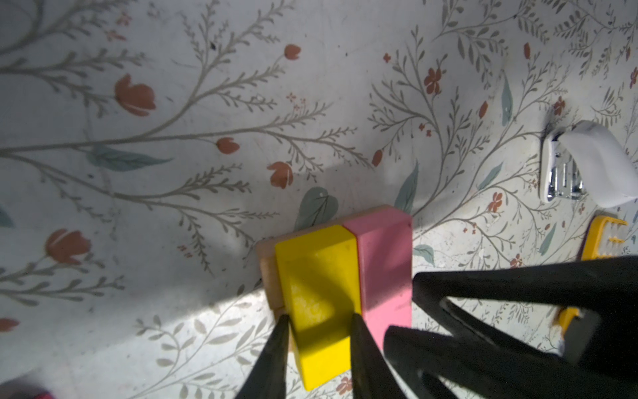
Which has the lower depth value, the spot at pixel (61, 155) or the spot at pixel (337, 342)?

spot at pixel (61, 155)

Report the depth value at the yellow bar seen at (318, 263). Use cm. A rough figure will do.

8

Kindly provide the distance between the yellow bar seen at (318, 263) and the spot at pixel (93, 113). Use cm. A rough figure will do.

9

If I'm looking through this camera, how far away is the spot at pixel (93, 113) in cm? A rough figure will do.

7

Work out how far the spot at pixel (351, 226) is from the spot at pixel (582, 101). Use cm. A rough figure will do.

24

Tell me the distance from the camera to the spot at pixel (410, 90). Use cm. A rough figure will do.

12

